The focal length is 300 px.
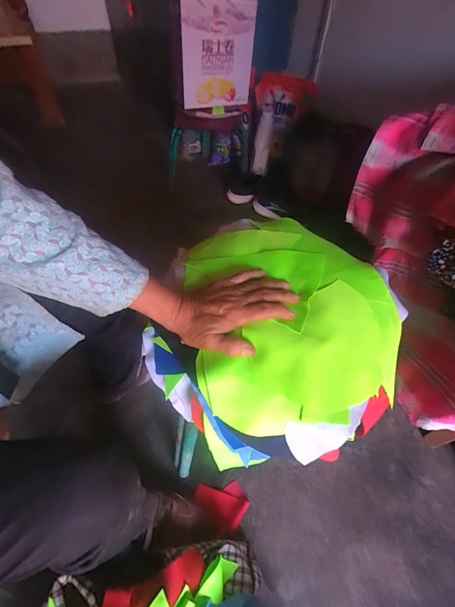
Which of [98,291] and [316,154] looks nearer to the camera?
[98,291]

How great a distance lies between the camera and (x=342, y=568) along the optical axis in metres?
0.592

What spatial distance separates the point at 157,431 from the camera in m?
0.733

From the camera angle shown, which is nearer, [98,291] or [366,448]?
[98,291]

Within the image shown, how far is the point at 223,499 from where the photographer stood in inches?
25.35

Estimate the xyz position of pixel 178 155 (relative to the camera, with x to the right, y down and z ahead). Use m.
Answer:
(-0.228, -0.687, 1.398)

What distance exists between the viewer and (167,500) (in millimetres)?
602

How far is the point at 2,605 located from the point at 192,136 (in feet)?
4.900

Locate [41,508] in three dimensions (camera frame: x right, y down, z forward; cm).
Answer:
(-16.7, 18.4, 27.0)

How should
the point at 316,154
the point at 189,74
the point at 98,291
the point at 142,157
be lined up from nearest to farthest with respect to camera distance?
the point at 98,291 → the point at 316,154 → the point at 189,74 → the point at 142,157

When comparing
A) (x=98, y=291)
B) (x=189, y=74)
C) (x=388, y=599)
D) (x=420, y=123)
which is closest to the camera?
(x=98, y=291)

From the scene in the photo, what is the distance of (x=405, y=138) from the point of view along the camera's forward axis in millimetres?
522

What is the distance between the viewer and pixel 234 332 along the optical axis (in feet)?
1.213

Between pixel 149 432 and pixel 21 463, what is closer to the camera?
pixel 21 463

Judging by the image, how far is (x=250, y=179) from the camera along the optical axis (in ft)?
4.006

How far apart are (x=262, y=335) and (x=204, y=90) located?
106.8cm

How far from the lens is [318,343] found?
0.357 meters

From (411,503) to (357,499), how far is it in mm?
118

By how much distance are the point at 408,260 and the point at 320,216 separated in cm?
57.6

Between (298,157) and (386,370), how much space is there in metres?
0.942

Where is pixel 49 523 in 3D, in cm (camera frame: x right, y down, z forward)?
(-15.8, 19.6, 26.7)

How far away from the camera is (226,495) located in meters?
0.651

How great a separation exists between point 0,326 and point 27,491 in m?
0.226
